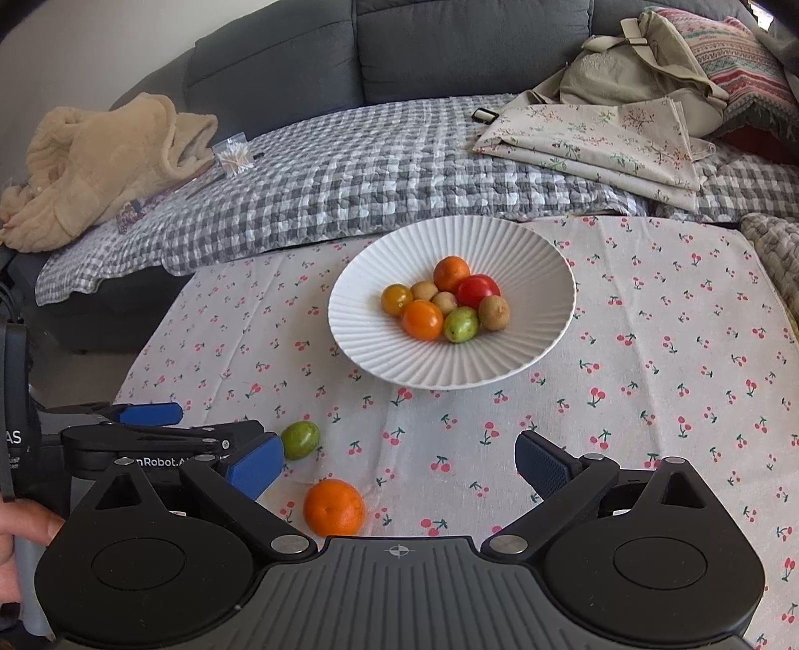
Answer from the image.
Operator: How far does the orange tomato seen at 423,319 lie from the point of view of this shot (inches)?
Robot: Approx. 12.1 inches
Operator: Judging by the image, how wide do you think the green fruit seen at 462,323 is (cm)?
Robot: Approx. 2.9 centimeters
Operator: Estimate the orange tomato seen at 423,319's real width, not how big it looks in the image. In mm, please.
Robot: Approx. 36 millimeters
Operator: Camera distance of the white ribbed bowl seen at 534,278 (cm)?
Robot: Approx. 31.5 centimeters
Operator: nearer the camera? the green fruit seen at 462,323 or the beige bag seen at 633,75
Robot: The green fruit
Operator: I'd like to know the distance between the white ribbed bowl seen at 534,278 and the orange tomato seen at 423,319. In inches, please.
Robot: Approx. 4.3 inches
